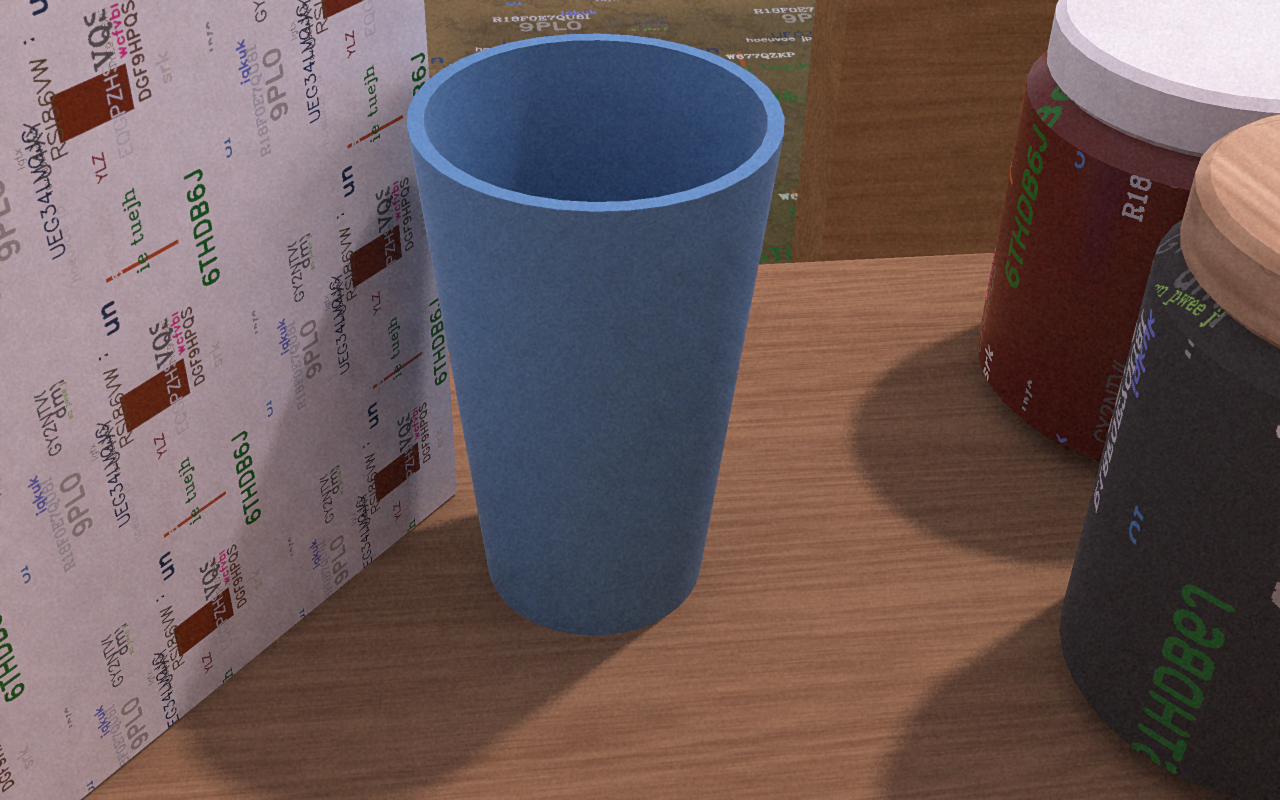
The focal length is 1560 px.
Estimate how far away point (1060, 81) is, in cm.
34.4
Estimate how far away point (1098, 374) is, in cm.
35.8
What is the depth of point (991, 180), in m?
1.262
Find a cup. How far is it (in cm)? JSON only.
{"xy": [595, 304], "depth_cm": 26.8}
